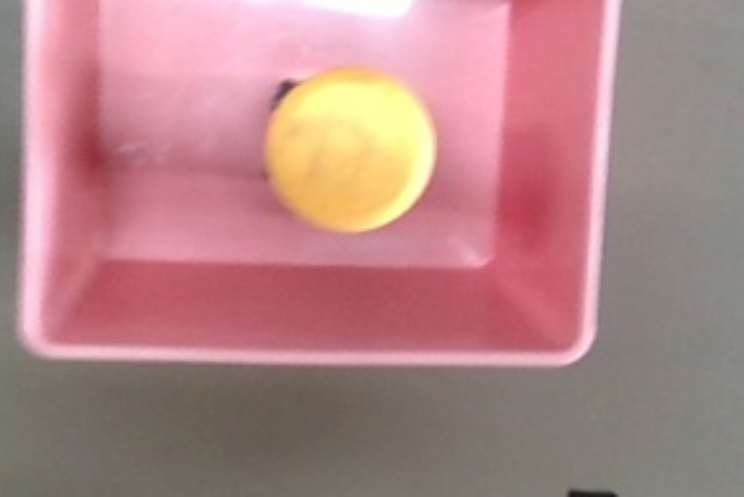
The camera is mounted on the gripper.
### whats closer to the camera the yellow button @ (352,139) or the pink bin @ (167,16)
the yellow button

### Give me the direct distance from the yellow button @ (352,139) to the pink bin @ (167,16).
approx. 0.099m

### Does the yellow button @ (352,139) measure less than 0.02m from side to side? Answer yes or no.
no

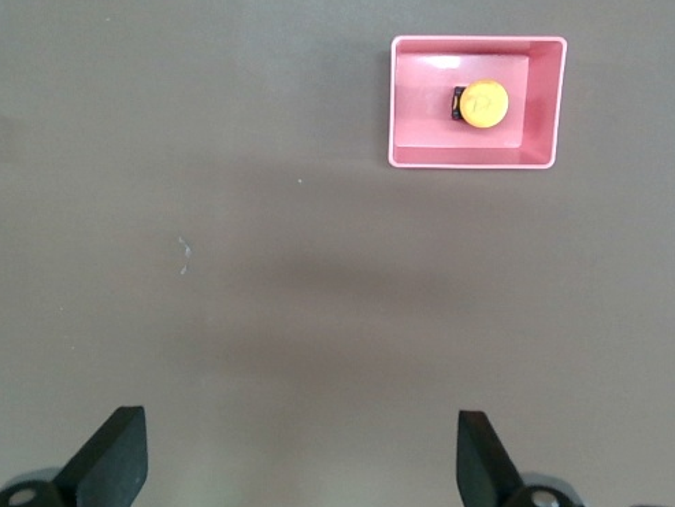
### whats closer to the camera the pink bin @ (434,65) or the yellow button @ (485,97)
the yellow button

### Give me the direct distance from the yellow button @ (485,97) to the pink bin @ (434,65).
approx. 0.094m

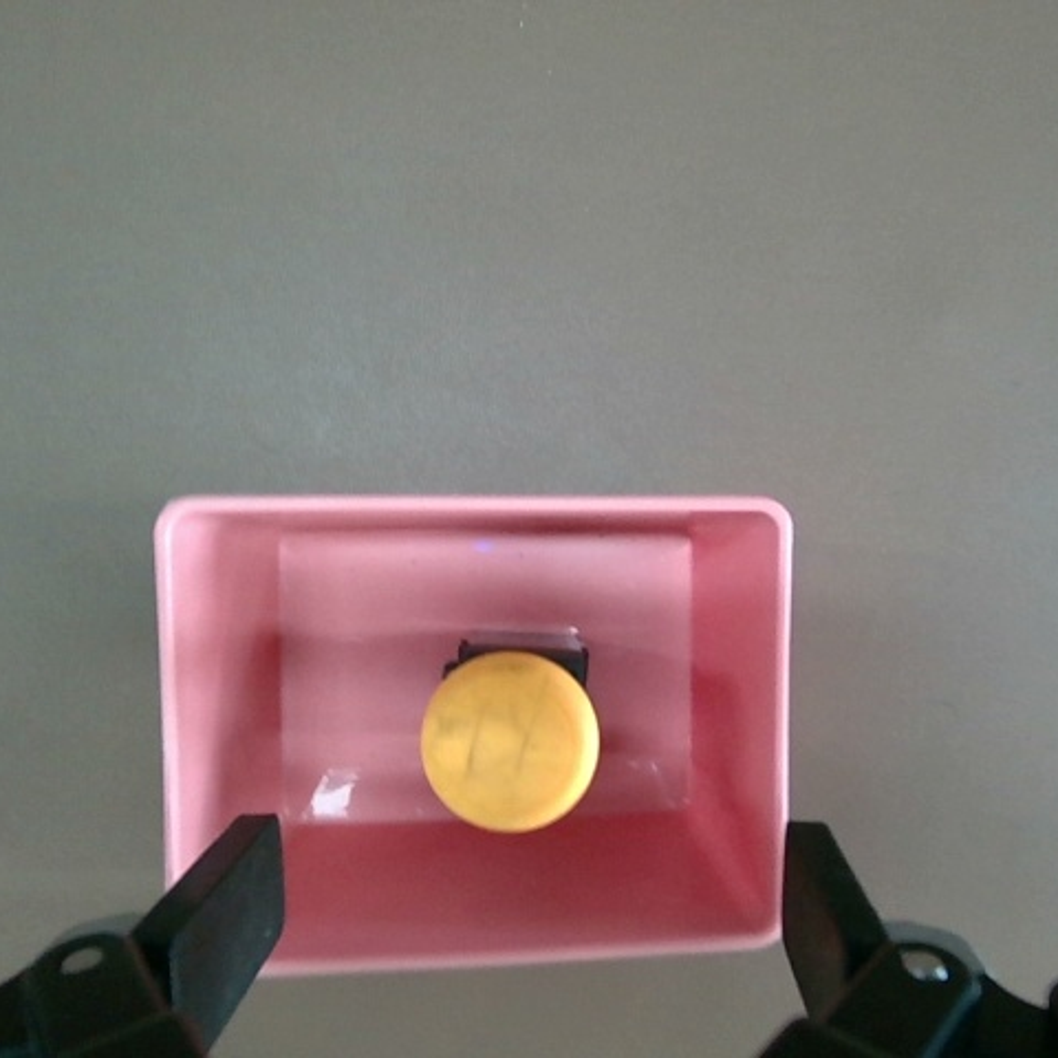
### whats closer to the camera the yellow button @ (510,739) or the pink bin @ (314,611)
the yellow button

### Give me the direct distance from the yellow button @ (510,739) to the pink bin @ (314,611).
approx. 0.103m

